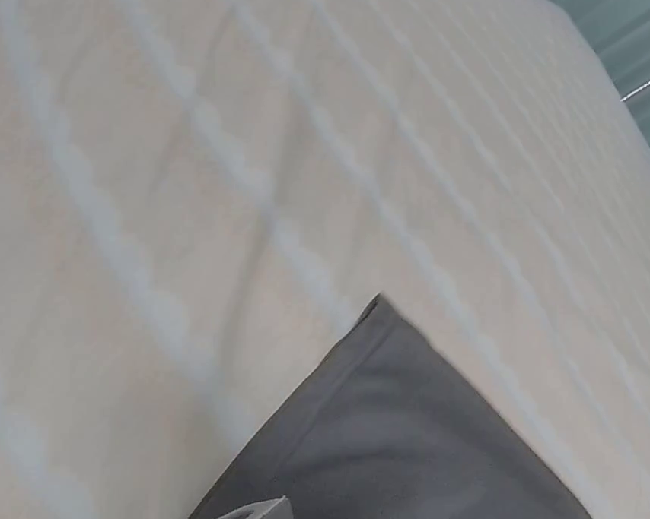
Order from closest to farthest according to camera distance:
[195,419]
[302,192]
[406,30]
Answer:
[195,419] → [302,192] → [406,30]

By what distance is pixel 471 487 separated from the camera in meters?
0.20

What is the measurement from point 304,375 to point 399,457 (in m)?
0.07

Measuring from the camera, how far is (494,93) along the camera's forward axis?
422 mm

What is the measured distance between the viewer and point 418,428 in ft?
0.66

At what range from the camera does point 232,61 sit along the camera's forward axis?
0.26 meters

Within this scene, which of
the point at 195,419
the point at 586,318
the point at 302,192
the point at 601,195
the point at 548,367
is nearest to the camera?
the point at 195,419

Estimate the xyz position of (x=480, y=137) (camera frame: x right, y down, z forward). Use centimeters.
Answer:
(14.4, -12.4, 36.4)

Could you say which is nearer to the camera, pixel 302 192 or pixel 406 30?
pixel 302 192

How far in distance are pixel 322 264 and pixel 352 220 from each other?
39 millimetres

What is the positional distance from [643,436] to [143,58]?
54.6cm

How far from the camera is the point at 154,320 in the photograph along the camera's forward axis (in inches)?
6.96

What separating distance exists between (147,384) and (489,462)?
19.4cm

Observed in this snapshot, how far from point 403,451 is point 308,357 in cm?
7.0

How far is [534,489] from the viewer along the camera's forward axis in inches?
8.36

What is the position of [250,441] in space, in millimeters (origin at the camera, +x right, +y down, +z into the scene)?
(-36, 77, 168)

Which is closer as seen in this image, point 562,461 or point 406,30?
point 562,461

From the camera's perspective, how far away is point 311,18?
31.7cm

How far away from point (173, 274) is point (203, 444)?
2.98 inches

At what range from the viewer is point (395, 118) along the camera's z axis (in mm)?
312

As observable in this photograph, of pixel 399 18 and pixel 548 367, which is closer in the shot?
pixel 548 367

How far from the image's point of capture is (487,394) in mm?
238

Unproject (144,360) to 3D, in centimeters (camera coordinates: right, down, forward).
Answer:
(-7.8, 4.0, 16.8)
